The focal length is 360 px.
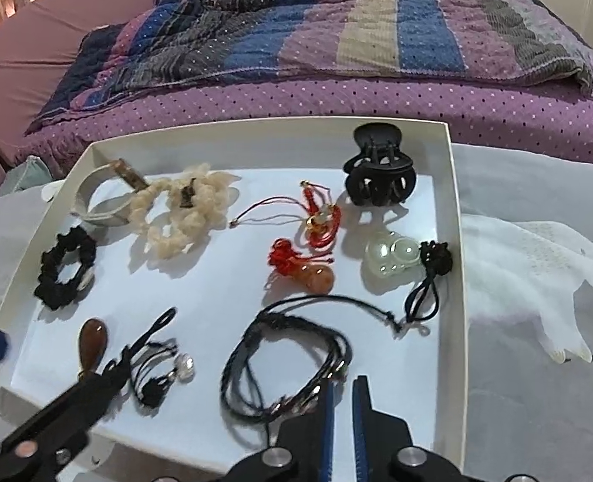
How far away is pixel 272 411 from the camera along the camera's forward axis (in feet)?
0.560

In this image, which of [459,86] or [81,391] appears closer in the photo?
[81,391]

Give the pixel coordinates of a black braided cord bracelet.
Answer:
[279,359]

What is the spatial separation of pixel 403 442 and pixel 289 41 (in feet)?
3.537

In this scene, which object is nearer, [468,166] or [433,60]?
[468,166]

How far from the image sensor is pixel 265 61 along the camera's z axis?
906mm

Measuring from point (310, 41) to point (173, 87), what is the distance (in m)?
0.421

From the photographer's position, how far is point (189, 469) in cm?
16.1

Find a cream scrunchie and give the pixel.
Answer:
(185, 212)

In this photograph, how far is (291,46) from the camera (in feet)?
3.019

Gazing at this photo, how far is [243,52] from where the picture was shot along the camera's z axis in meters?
0.951

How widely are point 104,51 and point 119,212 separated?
1424 millimetres

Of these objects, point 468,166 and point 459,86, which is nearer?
point 468,166

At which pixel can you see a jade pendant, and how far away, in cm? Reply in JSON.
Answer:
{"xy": [391, 256], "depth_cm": 20.8}

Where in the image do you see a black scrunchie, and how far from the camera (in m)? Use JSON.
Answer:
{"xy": [50, 289], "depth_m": 0.236}

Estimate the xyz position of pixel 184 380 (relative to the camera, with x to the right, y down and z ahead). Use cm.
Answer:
(-6.7, 7.9, 19.2)

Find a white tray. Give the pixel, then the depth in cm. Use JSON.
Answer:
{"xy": [455, 259], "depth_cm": 18.0}

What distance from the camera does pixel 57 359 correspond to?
21.6 cm

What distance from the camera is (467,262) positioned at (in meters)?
0.205

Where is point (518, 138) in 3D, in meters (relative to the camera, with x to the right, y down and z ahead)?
(0.524, -0.270, 0.737)

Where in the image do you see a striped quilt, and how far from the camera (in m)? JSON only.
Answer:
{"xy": [338, 24], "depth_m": 0.985}

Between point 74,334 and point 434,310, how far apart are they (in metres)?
0.246

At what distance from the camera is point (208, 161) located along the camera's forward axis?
0.296 meters
